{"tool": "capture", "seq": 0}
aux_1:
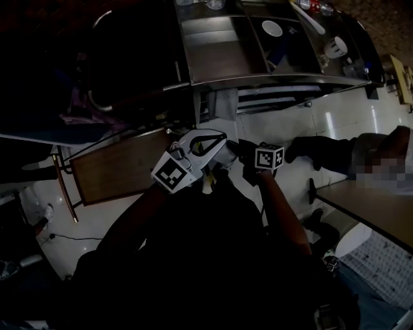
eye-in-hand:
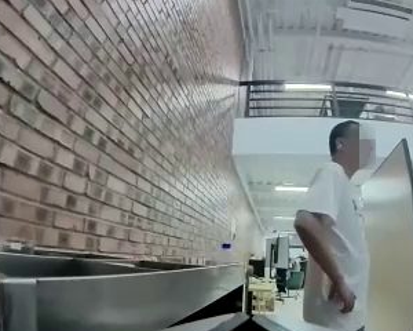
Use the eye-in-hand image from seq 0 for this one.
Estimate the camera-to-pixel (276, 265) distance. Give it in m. 4.74 m
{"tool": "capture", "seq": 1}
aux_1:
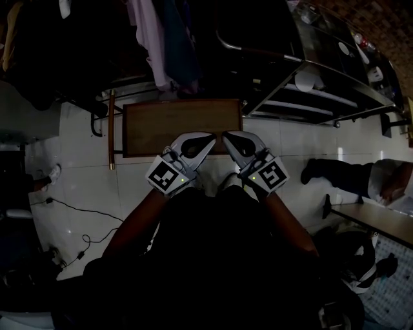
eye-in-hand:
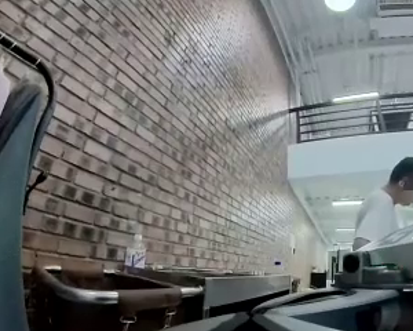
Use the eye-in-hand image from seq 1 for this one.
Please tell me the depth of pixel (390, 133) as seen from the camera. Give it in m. 2.42 m
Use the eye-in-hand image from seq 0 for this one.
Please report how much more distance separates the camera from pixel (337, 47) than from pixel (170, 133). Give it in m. 2.75 m
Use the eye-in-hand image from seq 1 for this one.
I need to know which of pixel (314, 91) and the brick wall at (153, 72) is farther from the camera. Pixel (314, 91)
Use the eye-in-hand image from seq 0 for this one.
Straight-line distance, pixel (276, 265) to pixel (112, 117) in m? 5.23 m
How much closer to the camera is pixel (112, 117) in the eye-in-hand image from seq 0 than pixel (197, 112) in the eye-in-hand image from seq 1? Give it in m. 0.54 m
